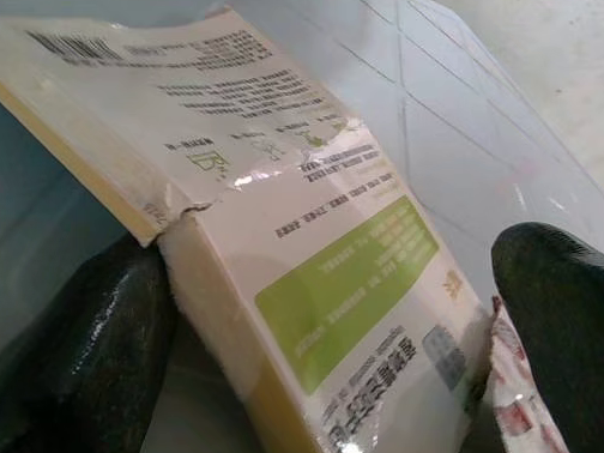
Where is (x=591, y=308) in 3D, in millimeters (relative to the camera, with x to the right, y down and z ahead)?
(42, 12, 71)

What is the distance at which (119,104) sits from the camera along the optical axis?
10.9cm

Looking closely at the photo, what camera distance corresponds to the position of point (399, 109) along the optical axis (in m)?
0.284

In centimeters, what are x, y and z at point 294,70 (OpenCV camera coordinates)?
(-0.3, -5.9, 18.0)

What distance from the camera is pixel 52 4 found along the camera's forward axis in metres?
0.141

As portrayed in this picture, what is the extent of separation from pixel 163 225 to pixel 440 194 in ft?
0.620

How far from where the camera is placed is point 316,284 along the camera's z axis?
11.0 centimetres

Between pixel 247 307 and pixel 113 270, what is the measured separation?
0.086ft

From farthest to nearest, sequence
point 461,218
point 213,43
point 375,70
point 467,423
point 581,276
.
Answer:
point 375,70 > point 461,218 > point 213,43 > point 467,423 > point 581,276

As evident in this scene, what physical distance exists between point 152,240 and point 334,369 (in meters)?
0.045

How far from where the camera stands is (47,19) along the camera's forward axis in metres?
0.132

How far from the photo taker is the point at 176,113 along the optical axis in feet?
0.389

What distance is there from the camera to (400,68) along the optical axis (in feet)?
1.096

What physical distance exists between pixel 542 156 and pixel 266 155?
42.4 centimetres

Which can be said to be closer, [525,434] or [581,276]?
[581,276]

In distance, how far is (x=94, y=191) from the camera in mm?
88

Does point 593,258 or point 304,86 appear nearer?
point 593,258

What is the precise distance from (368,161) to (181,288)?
8.9cm

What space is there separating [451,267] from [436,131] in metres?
0.166

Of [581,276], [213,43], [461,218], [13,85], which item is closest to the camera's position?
[581,276]

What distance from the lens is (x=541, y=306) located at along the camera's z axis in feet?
0.277

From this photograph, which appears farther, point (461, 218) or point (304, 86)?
point (461, 218)

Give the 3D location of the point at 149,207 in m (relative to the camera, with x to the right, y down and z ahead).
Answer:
(-0.028, -0.003, 0.088)
